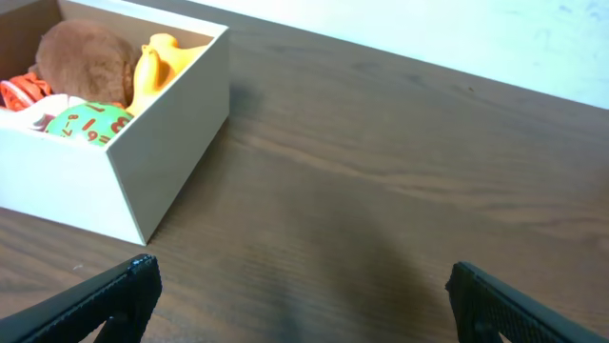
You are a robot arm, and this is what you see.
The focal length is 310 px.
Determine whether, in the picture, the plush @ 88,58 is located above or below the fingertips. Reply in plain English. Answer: The plush @ 88,58 appears above the fingertips in the picture.
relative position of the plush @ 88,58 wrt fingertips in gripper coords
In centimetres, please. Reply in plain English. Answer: To get to the plush @ 88,58: 18.7 cm left, 4.9 cm up and 20.8 cm forward.
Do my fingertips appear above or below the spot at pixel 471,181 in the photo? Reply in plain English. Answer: The fingertips appear below the spot at pixel 471,181 in the photo.
